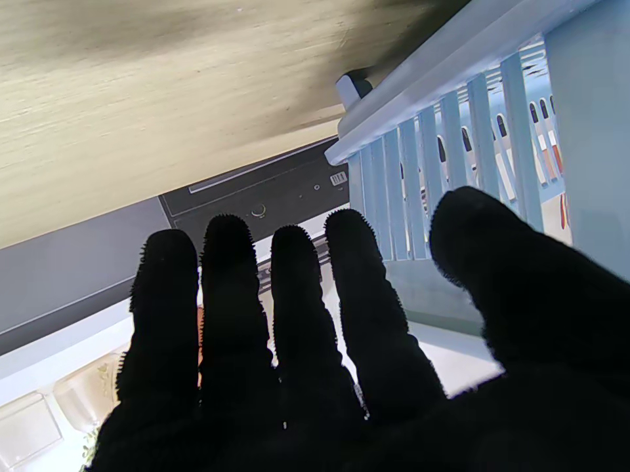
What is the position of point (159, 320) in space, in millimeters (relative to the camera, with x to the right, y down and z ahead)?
(-40, 22, 90)

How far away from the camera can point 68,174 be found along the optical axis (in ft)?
0.893

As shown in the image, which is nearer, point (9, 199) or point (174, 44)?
point (174, 44)

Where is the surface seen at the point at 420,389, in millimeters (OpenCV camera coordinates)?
(27, 39, 93)

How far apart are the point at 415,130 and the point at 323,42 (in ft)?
0.276

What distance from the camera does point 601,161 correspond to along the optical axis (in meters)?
0.138

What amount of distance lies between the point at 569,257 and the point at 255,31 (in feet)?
0.610

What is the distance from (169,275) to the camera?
9.7 centimetres

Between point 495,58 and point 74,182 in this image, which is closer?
point 495,58

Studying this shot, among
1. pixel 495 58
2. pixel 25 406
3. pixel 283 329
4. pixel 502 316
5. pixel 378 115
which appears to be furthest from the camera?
pixel 25 406

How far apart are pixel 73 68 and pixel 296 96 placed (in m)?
0.187

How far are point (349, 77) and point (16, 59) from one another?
0.781 feet

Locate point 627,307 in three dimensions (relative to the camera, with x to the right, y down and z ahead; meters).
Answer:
(0.049, 0.011, 0.058)

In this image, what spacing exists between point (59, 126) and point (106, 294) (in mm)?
340

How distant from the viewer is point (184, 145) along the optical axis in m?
0.313

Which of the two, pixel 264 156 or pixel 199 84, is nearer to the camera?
pixel 199 84

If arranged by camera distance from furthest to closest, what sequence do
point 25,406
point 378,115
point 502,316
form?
point 25,406 > point 378,115 > point 502,316

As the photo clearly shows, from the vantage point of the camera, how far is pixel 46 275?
0.454 metres

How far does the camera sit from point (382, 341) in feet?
0.333

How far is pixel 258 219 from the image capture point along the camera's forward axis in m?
0.534

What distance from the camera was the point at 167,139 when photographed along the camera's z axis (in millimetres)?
282

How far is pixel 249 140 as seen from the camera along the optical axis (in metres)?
0.378

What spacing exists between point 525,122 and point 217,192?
0.421 m
